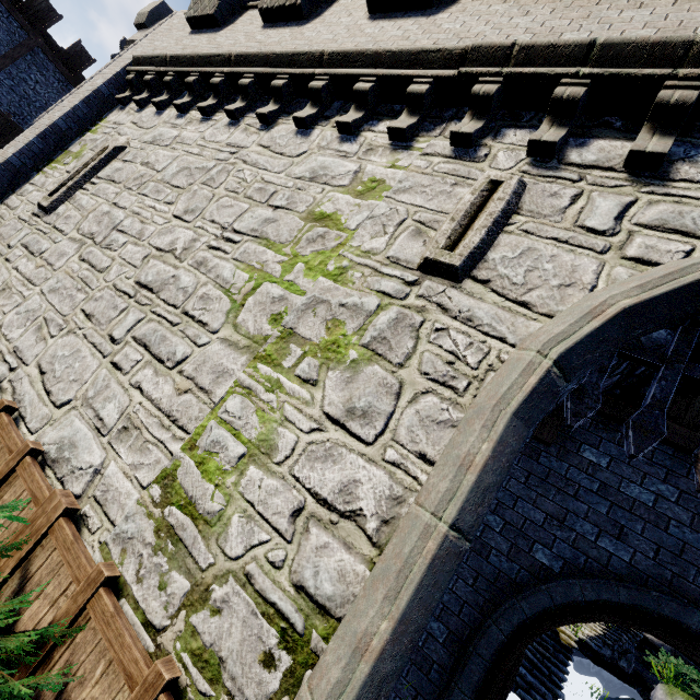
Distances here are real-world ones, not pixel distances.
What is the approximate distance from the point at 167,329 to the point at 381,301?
9.42 ft

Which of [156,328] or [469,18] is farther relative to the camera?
[469,18]

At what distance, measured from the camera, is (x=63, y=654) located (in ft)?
9.21

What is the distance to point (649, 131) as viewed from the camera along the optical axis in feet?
12.0

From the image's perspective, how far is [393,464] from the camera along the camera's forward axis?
2924 mm

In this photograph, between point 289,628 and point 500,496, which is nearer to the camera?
point 289,628

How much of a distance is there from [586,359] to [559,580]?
3.02 metres

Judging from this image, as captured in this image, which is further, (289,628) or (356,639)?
(289,628)

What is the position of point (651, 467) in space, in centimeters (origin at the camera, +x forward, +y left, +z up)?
(446, -384, -150)

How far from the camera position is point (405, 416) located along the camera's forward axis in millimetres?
3092

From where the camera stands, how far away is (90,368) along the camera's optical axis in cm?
469

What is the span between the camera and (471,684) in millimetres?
3801

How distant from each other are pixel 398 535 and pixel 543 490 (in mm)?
3117

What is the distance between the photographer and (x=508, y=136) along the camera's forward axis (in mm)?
4457

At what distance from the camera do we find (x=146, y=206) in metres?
6.43

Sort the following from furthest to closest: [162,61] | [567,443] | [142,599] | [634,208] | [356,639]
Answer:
[162,61] > [567,443] > [634,208] > [142,599] > [356,639]

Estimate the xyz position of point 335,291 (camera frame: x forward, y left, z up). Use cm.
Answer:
(404, 17, 68)

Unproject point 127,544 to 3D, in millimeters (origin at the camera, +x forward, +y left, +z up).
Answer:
(3271, 2080, -1815)

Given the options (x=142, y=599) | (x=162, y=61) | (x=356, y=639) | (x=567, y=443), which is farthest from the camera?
(x=162, y=61)

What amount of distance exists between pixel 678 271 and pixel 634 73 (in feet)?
8.34

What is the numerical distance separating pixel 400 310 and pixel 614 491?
12.1ft

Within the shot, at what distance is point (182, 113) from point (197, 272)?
5599 mm

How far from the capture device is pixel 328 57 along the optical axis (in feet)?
19.9
